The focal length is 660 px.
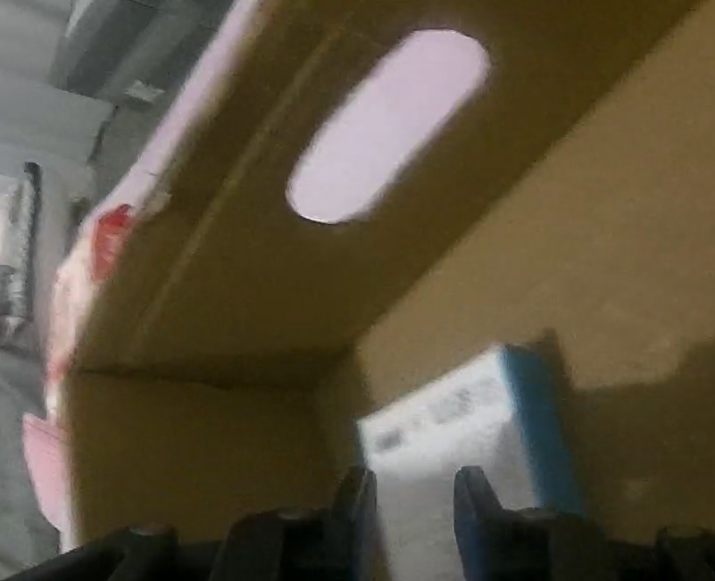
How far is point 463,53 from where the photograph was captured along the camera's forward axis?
170mm

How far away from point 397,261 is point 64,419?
130 mm

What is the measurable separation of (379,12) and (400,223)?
0.261ft

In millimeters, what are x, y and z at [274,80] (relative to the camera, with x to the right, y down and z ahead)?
(-22, -53, 163)

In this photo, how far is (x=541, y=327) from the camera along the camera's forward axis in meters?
0.195

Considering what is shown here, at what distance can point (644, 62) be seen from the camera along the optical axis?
178 mm

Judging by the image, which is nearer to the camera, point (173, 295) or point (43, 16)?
point (173, 295)

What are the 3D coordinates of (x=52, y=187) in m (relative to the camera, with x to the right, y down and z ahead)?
(-0.332, -0.115, 0.666)

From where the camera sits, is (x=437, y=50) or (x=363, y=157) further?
(x=363, y=157)

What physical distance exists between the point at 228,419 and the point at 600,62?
18.3 centimetres

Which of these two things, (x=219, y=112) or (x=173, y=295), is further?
(x=173, y=295)

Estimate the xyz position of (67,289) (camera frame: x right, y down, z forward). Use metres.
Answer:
(-0.223, -0.003, 0.479)

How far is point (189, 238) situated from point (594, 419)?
0.427ft

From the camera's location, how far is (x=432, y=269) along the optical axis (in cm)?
23.8

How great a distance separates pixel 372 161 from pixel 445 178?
0.026 metres

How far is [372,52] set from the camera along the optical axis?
16.4 cm

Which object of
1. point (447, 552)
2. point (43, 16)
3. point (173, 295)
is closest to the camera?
point (447, 552)

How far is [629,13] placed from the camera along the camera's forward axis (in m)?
0.167

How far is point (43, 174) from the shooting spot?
66.7cm

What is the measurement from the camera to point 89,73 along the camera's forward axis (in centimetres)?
171.6

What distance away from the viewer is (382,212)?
0.213 m

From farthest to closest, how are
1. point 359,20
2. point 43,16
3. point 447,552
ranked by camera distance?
1. point 43,16
2. point 447,552
3. point 359,20

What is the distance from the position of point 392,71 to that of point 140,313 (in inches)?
4.52
